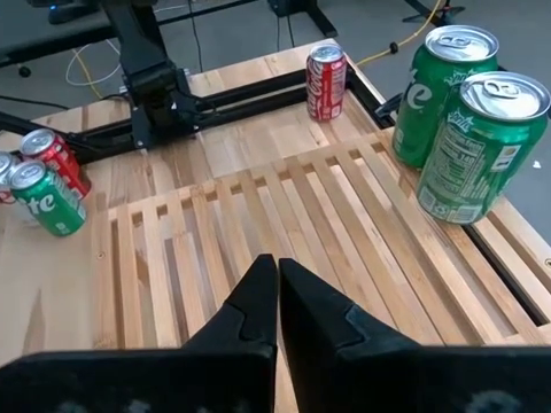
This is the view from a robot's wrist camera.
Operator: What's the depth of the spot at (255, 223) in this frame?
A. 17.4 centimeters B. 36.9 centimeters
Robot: B.
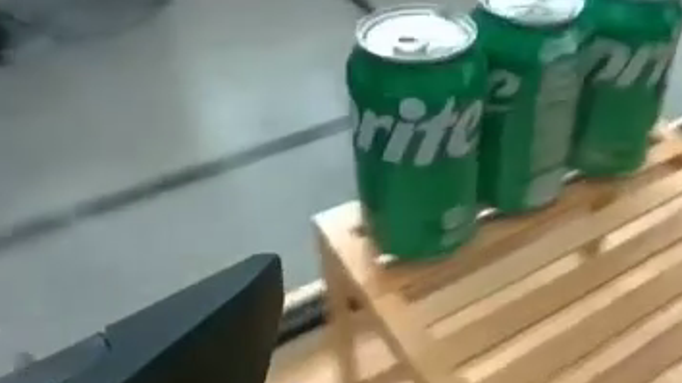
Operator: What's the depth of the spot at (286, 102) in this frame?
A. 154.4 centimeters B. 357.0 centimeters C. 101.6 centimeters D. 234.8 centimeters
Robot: D.
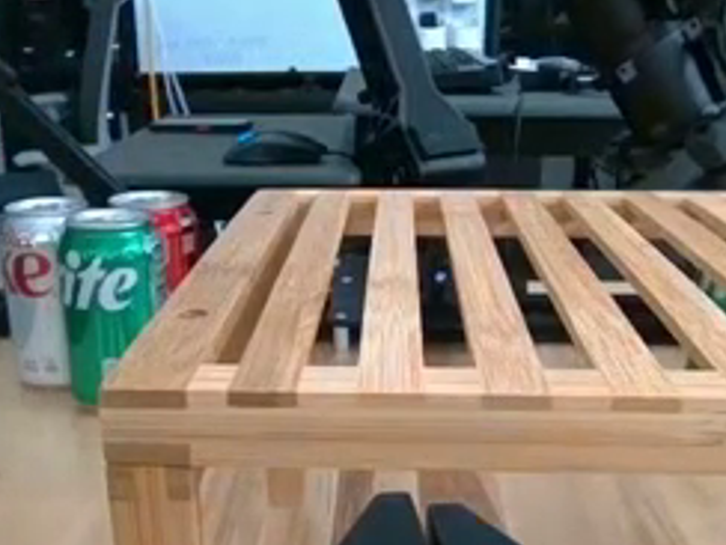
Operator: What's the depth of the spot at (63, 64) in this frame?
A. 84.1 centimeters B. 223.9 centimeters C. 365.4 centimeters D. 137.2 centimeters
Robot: C.
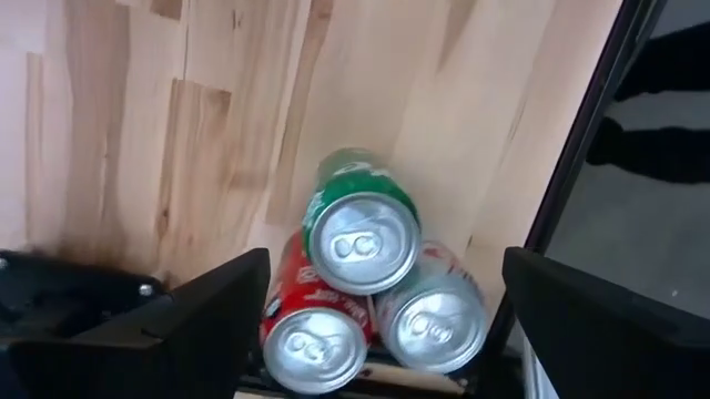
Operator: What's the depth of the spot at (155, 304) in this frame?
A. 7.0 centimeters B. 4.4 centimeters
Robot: A.
